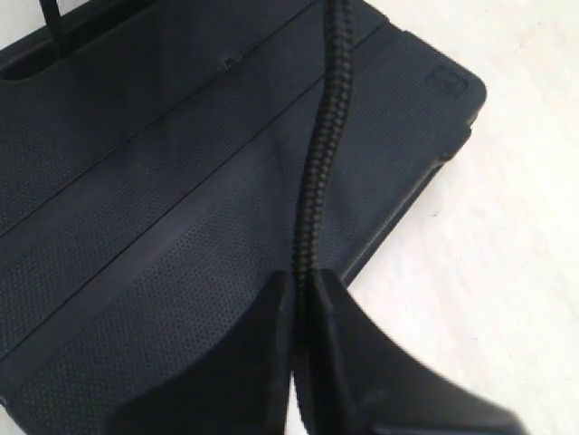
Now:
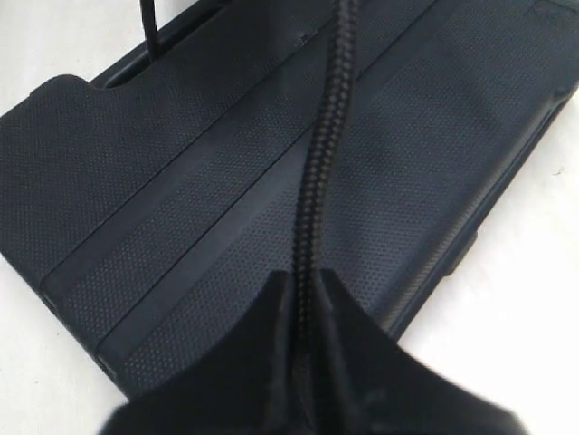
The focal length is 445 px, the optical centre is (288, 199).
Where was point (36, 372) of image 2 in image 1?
out of view
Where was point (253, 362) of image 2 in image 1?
on the gripper
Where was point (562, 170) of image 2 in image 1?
[438, 214]
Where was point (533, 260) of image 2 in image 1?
[408, 294]
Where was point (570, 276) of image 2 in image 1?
[435, 310]
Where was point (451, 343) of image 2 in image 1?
hidden
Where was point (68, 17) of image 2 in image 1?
out of view
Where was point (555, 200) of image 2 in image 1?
[430, 241]
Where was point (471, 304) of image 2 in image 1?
hidden
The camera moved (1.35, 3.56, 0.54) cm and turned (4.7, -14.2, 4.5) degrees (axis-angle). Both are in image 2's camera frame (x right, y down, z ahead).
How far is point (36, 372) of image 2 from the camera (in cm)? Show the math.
Same point in image 1: out of view, so can't triangulate
Depth by eye ~ 21.4 cm
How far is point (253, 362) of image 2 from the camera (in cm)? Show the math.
Same point in image 1: it moves with the camera, so can't triangulate
Depth by eye ~ 7.2 cm
